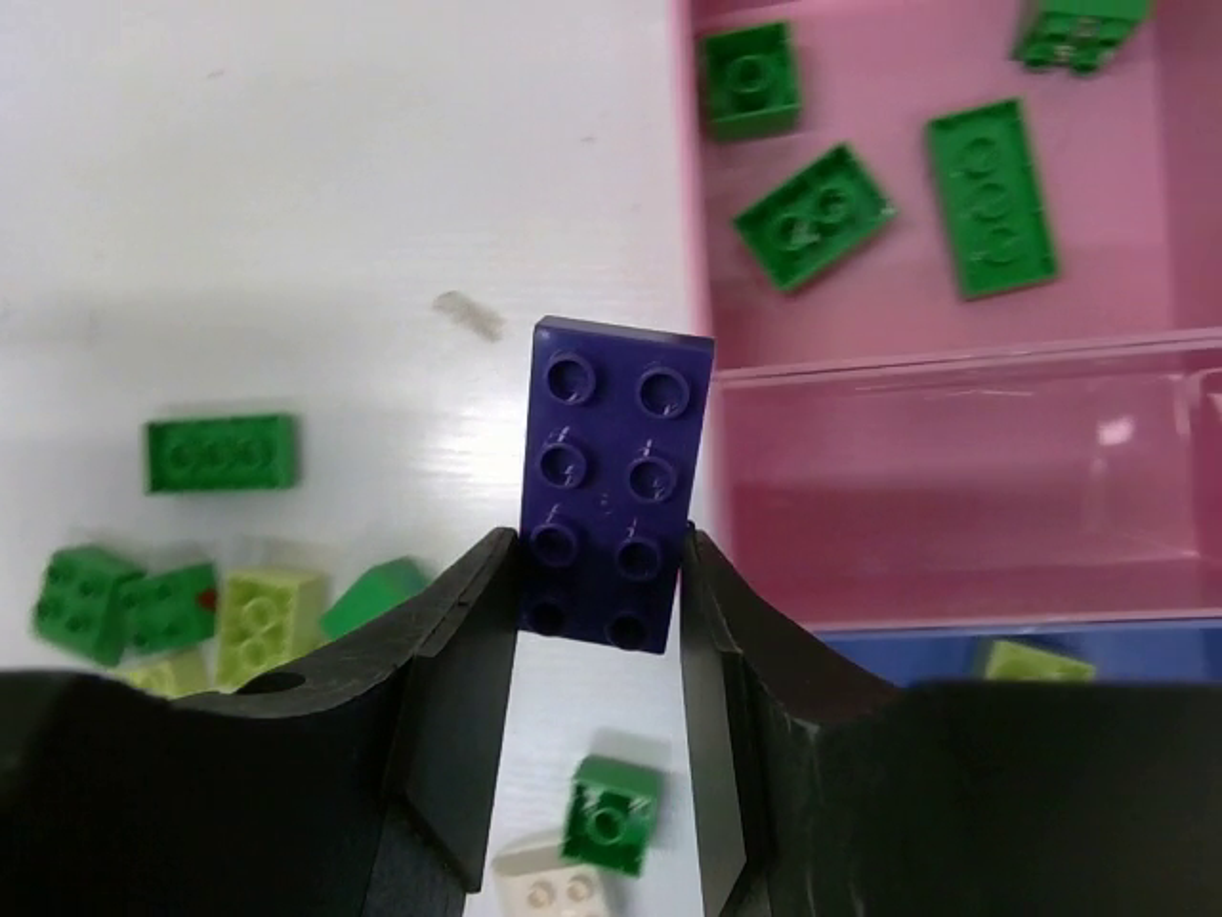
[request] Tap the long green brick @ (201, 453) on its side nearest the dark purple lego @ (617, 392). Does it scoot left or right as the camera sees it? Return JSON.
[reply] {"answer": "left"}
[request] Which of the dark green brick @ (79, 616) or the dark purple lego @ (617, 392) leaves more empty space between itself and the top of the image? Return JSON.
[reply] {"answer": "the dark green brick"}
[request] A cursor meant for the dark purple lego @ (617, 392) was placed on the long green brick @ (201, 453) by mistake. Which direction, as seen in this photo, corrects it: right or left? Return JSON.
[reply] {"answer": "right"}
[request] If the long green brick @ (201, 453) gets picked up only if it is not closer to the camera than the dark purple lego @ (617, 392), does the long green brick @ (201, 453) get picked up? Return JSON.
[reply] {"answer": "yes"}
